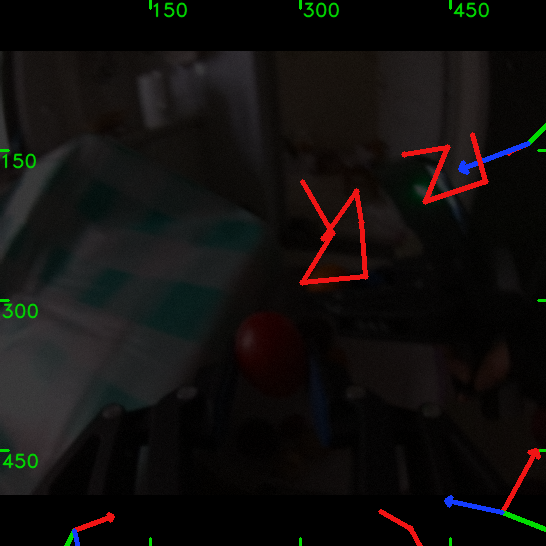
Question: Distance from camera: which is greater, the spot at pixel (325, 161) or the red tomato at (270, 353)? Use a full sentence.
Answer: In terms of distance to the camera, between the spot at pixel (325, 161) and the red tomato at (270, 353) the larger belongs to the spot at pixel (325, 161).

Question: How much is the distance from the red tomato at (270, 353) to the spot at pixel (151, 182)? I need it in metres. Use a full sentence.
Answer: The red tomato at (270, 353) and the spot at pixel (151, 182) sit about 0.311 m from each other.

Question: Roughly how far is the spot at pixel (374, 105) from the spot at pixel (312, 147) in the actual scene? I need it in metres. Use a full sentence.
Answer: A straight line from the spot at pixel (374, 105) to the spot at pixel (312, 147) would be 0.861 m long.

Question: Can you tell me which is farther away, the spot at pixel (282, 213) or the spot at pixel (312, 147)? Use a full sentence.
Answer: For the spot at pixel (282, 213) versus the spot at pixel (312, 147), the deeper object is the spot at pixel (312, 147).

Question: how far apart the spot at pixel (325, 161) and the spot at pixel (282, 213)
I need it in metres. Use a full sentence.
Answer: From the spot at pixel (325, 161) to the spot at pixel (282, 213) it is 1.413 m.

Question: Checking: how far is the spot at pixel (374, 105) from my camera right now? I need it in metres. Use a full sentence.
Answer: The spot at pixel (374, 105) is at a depth of 2.116 m.

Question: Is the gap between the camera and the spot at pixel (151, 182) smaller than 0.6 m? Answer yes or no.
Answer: yes

